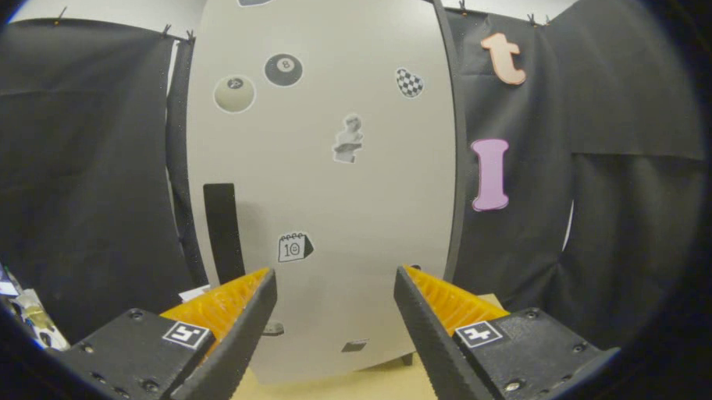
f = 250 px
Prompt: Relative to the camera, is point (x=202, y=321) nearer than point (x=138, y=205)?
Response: yes

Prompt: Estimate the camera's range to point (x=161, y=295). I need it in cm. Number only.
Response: 76.7

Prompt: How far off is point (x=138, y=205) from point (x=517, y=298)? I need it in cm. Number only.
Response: 161.1

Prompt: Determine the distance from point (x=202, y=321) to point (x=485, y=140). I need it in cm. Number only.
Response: 91.2

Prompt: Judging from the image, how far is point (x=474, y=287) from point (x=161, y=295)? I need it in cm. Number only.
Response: 131.3

